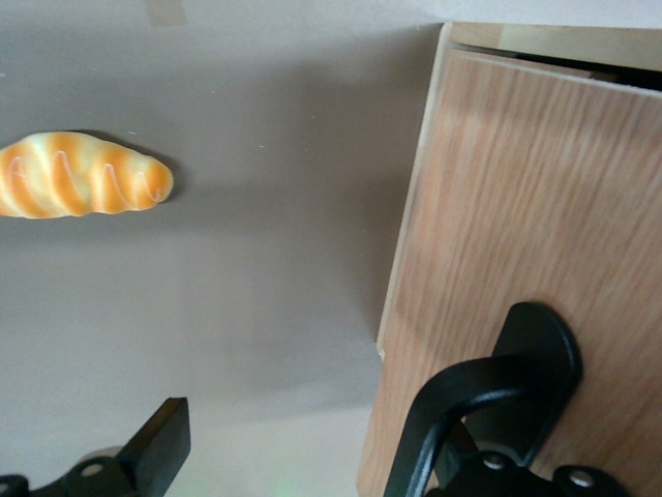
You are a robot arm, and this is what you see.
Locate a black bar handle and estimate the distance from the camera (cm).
(486, 393), 12 centimetres
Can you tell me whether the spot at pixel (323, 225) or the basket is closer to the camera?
not in this picture
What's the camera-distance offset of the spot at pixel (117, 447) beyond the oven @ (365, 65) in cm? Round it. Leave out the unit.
not in frame
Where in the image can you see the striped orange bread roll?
(84, 176)
